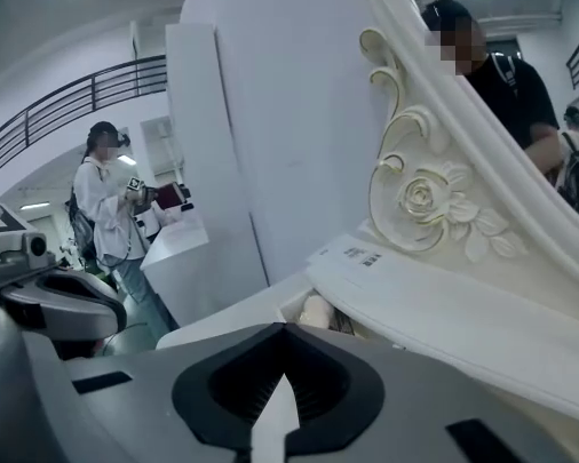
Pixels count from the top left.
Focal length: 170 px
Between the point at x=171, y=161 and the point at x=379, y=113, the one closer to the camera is the point at x=379, y=113.
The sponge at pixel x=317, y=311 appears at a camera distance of 8.2 inches.
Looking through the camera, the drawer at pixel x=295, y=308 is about 9.1 inches away.
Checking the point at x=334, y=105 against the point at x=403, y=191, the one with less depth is the point at x=403, y=191.
